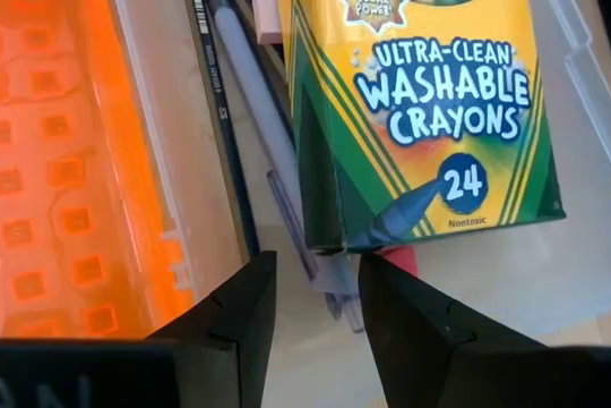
Q: If the camera-carrying gripper advances 0.08 metres, do the fingertips stop short of the point even with the grey-purple pen @ <259, 125>? (Y/N)
A: N
Q: If you use the dark pencil @ <215, 92> as a reference, is the yellow-green crayon box @ <418, 112> on the left or the right in the photo?
A: Right
Q: In image coordinates, is the yellow-green crayon box @ <418, 112> located right or left of the grey-purple pen @ <259, 125>?
A: Right
